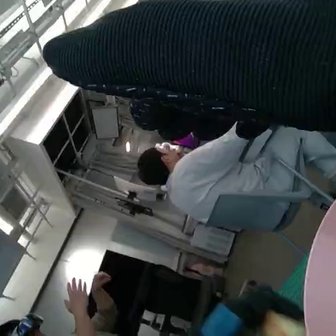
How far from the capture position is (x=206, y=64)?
0.272ft

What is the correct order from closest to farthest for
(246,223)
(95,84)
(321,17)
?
1. (321,17)
2. (95,84)
3. (246,223)

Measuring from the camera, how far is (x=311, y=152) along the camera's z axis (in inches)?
41.08

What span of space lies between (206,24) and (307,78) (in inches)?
1.28

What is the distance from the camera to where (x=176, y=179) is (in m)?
1.134

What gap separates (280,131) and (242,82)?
1.027m

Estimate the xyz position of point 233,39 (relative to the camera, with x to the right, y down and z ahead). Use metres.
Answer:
(0.019, -0.037, 0.079)

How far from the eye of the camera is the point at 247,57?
79 mm

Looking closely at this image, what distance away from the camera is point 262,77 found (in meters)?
0.079

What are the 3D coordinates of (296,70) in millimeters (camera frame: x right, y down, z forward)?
(35, -26, 75)

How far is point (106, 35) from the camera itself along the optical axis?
0.091m

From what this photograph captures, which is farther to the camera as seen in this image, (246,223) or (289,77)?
(246,223)

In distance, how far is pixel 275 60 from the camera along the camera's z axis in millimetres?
77

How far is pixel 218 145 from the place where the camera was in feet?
3.269

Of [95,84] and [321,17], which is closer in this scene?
[321,17]
